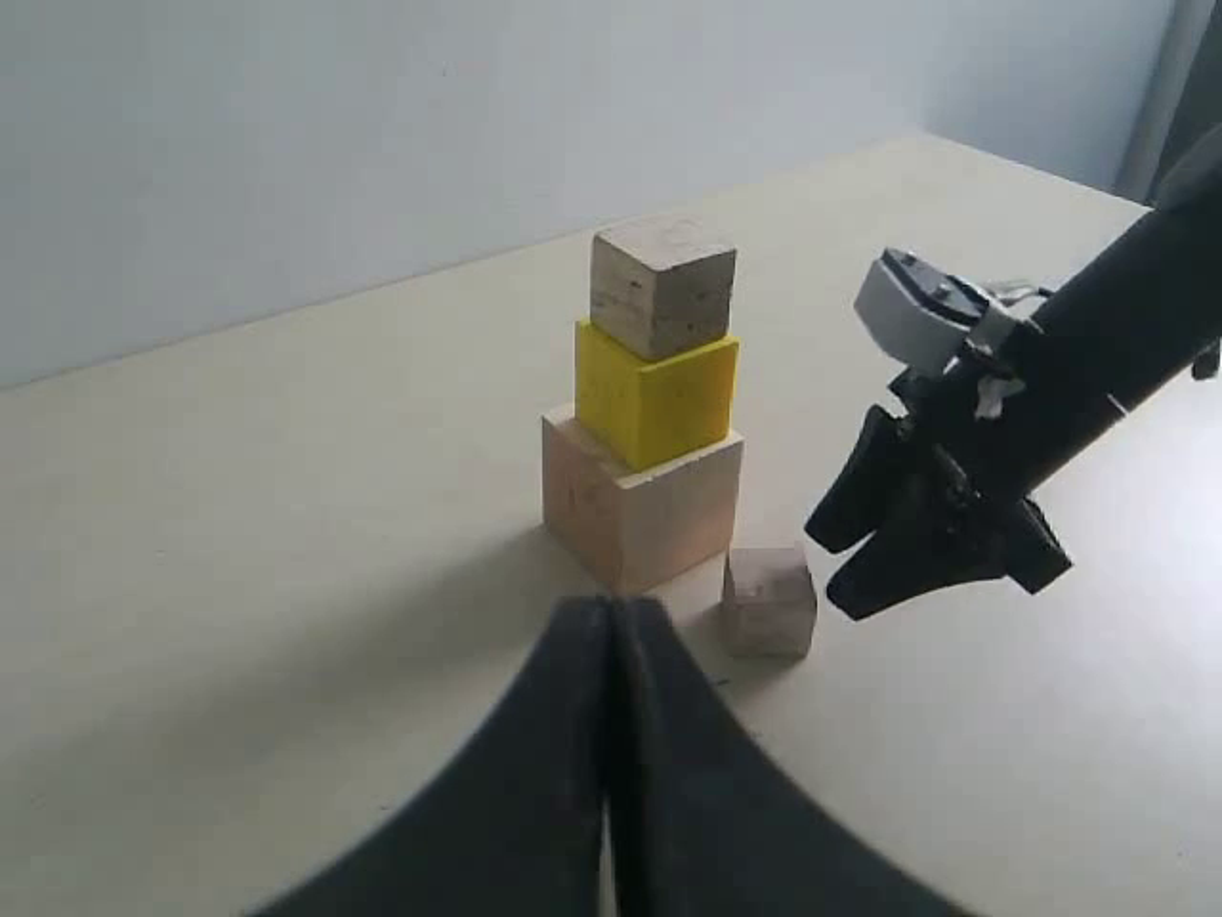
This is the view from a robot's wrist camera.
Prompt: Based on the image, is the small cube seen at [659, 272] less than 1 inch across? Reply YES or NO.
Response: NO

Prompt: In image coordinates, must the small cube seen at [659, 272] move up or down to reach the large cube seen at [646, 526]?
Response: down

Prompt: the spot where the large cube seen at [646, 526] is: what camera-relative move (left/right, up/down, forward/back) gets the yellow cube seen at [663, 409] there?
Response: left by 0.3 inches / down by 2.4 inches / forward by 1.0 inches

